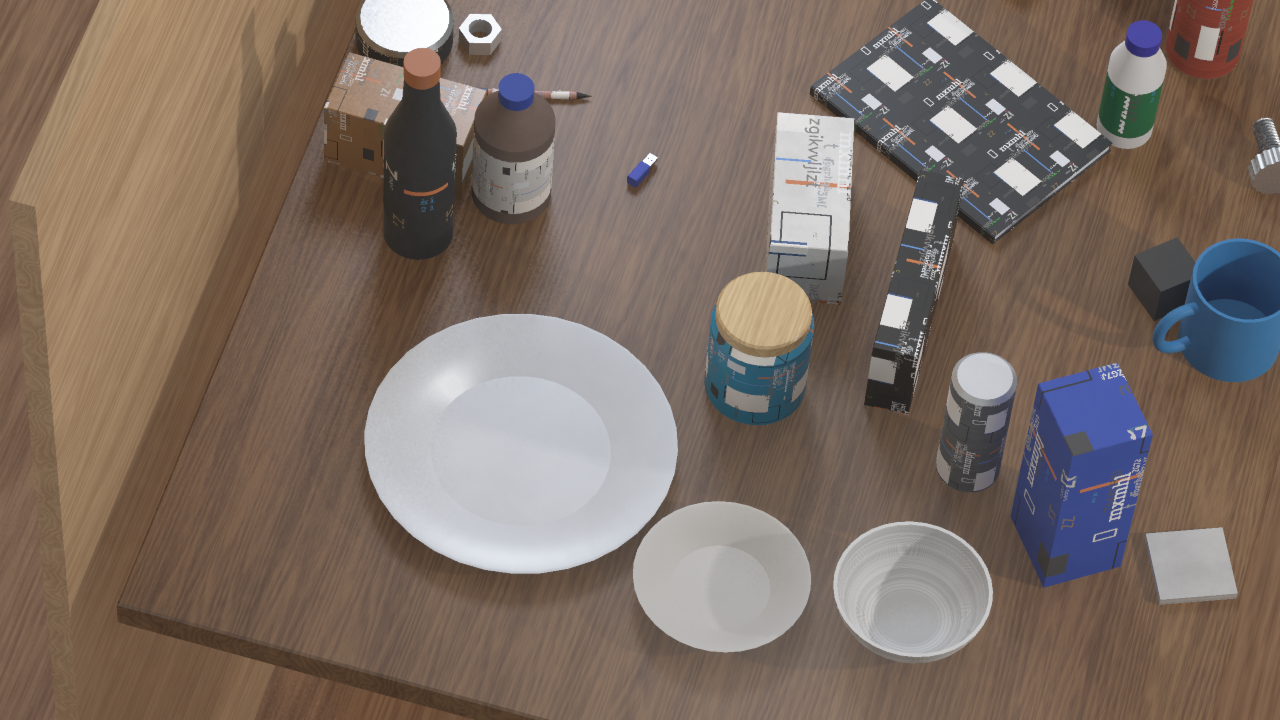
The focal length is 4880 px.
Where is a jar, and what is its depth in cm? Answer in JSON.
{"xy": [759, 348], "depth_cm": 396.1}
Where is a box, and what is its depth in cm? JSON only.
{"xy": [811, 203], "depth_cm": 408.9}
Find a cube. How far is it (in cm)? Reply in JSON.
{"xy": [1162, 277], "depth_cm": 410.7}
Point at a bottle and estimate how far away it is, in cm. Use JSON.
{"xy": [513, 152], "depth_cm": 407.5}
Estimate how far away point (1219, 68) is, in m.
4.272
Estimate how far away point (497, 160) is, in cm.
408.9
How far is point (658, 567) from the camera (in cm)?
395.3
